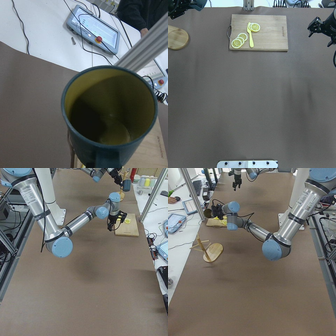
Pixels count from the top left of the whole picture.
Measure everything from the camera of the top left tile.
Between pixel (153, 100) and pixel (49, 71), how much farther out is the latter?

0.362 m.

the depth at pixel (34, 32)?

0.668 m.

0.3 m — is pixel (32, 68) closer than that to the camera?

No.

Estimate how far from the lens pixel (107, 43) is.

0.895 m.

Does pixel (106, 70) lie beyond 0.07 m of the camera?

Yes.

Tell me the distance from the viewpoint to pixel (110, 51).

0.869 m.

